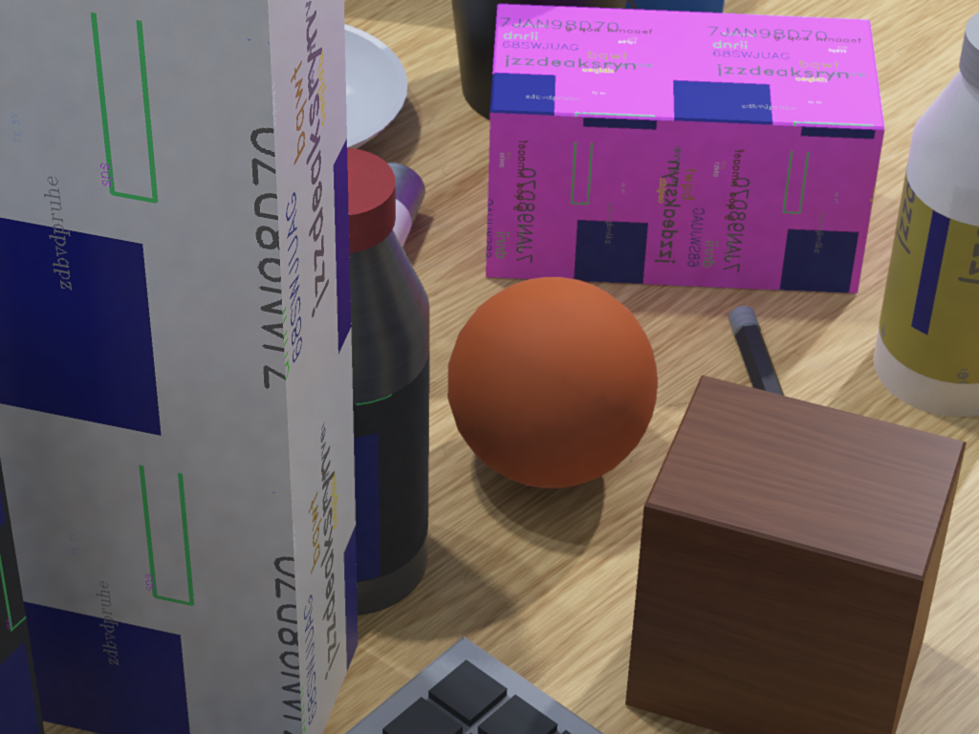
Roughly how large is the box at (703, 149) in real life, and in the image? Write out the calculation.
True size ≈ 13.1 cm
Opposite edges: (490, 140), (879, 157)
Apparent size = √((879 − 490)² + (157 − 140)²) = 389 px
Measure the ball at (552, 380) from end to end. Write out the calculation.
True size ≈ 6.6 cm
Opposite edges: (552, 277), (552, 487)
Apparent size = 487 − 277 = 210 px
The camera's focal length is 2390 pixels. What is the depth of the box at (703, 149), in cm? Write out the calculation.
Distance from the camera = focal length × true size ÷ apparent size = 2390 × 13.1 ÷ 389 = 80.5 cm
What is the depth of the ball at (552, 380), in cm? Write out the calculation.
Distance from the camera = focal length × true size ÷ apparent size = 2390 × 6.6 ÷ 210 = 75.1 cm
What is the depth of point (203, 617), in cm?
64.2
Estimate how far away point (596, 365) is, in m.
0.725
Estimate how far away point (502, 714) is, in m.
0.677
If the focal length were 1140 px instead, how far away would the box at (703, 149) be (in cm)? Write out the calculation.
Distance from the camera = focal length × true size ÷ apparent size = 1140 × 13.1 ÷ 389 = 38.4 cm
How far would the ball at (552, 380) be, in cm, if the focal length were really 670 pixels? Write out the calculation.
Distance from the camera = focal length × true size ÷ apparent size = 670 × 6.6 ÷ 210 = 21.1 cm
